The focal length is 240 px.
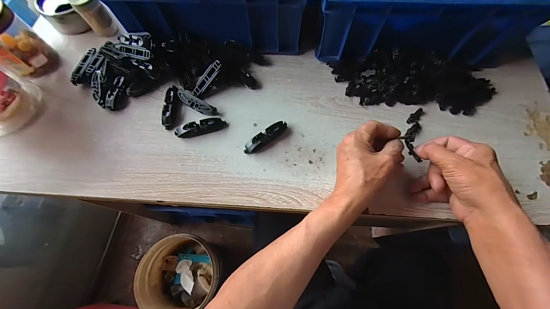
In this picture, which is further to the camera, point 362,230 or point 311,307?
point 362,230

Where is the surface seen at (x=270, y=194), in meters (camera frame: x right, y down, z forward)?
(-0.007, 0.060, 0.359)

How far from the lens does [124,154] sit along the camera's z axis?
385 mm

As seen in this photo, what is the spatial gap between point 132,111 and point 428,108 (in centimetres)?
52.2

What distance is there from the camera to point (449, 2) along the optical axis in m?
0.33

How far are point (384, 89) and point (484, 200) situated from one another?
8.77 inches

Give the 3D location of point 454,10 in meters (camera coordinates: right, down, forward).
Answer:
(0.260, -0.209, 0.342)

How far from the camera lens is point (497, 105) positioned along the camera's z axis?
40.4 centimetres

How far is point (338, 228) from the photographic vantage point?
0.924 ft

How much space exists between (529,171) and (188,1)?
1.918 feet

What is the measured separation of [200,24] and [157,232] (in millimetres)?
961

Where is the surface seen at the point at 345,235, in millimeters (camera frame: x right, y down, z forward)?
(316, 366, 1061)

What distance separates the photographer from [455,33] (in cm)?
37.3

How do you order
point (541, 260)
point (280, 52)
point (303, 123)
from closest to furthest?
1. point (541, 260)
2. point (303, 123)
3. point (280, 52)

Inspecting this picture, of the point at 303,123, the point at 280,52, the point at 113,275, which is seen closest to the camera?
the point at 303,123

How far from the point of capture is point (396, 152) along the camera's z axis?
305 millimetres

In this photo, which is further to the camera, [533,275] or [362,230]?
[362,230]

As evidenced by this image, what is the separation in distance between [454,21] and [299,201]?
1.178 ft

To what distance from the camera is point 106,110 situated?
1.371 feet

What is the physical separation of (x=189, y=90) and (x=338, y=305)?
454 mm

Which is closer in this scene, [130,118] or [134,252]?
[130,118]

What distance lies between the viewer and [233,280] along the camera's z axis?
0.28 meters

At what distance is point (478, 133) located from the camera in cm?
38.5
